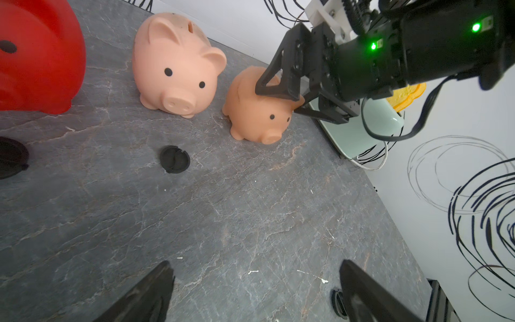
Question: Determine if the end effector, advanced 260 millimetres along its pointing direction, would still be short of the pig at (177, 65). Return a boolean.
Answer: False

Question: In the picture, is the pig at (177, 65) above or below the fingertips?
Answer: The pig at (177, 65) appears above the fingertips in the picture.

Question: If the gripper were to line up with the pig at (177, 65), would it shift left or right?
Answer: It's left for the pig at (177, 65).

